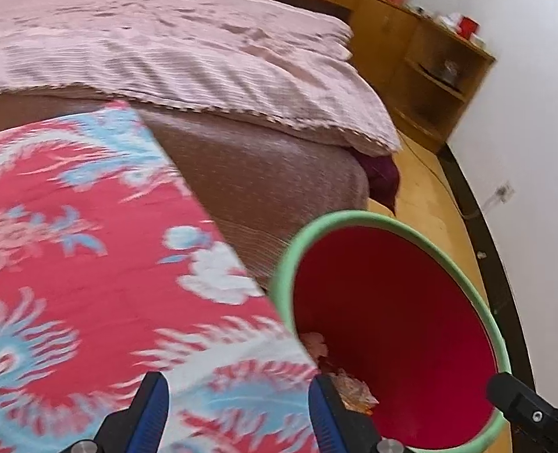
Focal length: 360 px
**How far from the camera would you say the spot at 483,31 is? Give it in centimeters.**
Around 189.6 centimeters.

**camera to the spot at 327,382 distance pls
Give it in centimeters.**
Around 10.6 centimeters.

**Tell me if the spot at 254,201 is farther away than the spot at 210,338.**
Yes.

